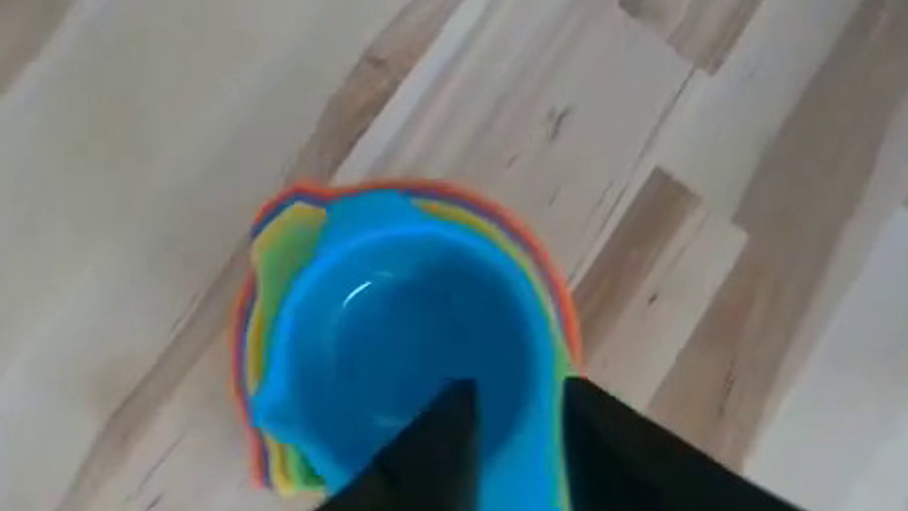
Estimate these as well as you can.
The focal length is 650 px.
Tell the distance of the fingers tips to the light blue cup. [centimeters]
4.9

